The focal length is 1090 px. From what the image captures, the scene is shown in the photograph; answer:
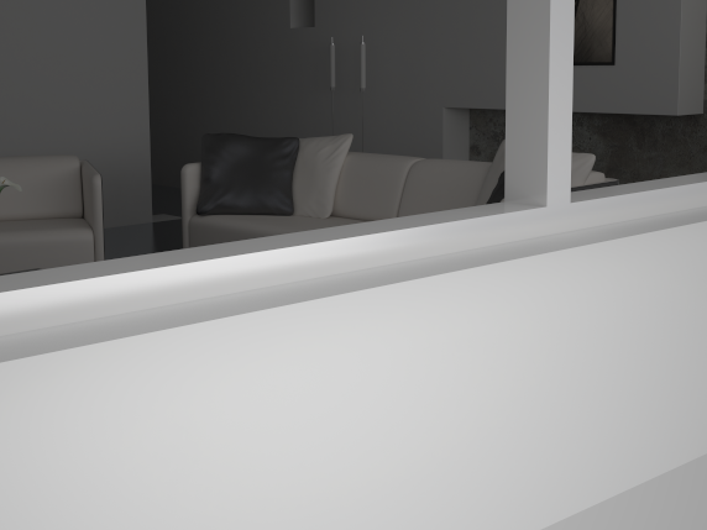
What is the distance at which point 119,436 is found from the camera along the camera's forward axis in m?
1.99

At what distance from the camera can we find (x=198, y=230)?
597 cm

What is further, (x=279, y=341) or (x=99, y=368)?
(x=279, y=341)

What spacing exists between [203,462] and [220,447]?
5 centimetres

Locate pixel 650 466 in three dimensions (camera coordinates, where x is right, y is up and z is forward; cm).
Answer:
(87, -59, 328)

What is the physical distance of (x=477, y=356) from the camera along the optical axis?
2.67m

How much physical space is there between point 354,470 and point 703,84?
4.96 m

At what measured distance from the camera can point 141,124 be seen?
8095 millimetres

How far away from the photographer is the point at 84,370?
6.31 feet

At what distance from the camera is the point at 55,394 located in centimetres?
189

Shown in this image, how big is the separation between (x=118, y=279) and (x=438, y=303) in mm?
1106

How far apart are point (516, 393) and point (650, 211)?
585mm

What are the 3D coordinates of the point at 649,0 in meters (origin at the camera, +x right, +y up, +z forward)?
(1.76, 1.58, 6.52)

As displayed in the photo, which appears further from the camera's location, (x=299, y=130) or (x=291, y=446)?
(x=299, y=130)

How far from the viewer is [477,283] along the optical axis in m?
2.63

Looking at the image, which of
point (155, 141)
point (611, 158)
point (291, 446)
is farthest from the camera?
point (155, 141)

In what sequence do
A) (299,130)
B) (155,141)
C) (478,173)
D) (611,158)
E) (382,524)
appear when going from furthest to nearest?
(155,141), (299,130), (611,158), (478,173), (382,524)

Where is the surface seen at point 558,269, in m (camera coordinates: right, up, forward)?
(0.53, -0.01, 2.84)

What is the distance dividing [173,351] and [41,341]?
0.62 metres

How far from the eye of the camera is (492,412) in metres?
2.73

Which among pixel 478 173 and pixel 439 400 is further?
pixel 478 173

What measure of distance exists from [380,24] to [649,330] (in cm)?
543

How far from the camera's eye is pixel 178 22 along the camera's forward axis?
398 inches
